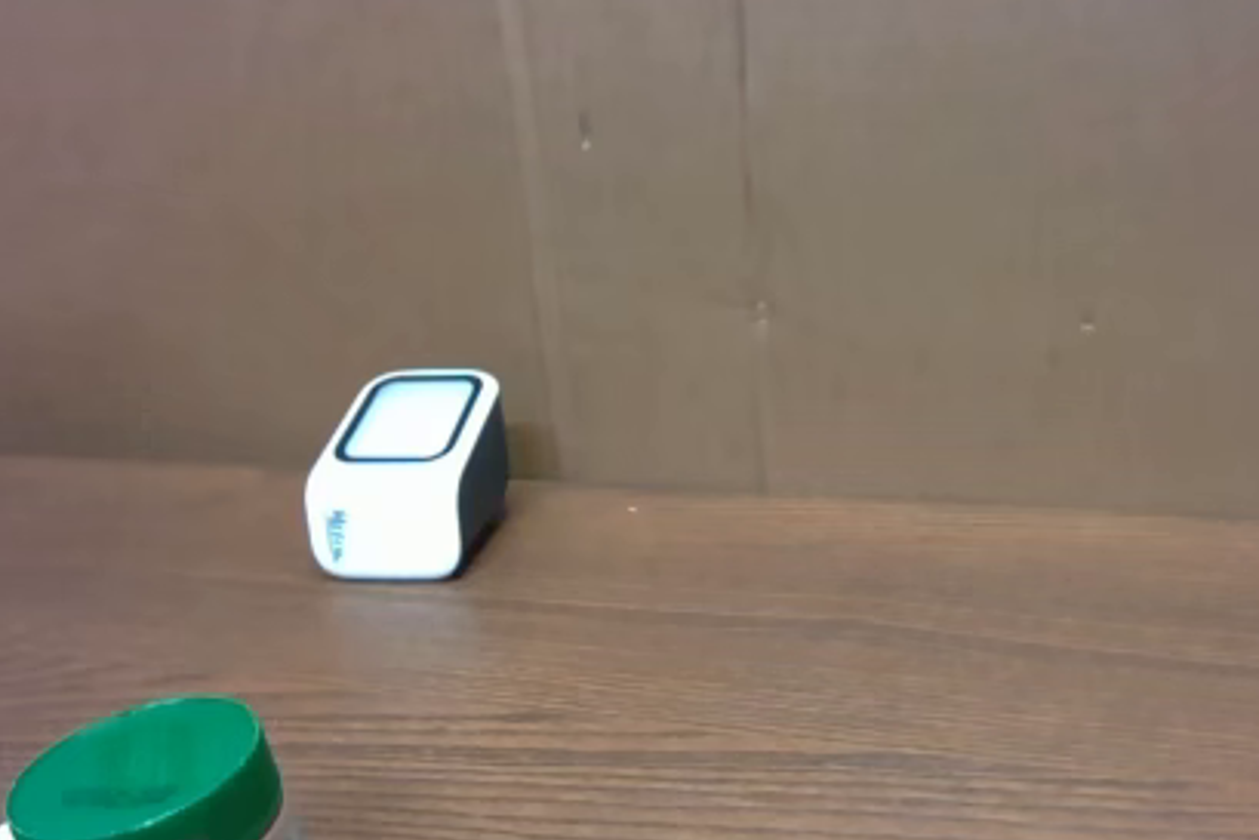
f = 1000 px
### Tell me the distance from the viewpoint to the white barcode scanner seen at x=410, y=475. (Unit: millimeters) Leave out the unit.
549

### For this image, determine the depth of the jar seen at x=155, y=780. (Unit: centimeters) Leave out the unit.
27.8

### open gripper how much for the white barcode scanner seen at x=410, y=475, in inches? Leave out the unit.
4.3

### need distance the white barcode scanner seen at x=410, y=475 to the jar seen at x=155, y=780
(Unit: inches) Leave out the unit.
11.4

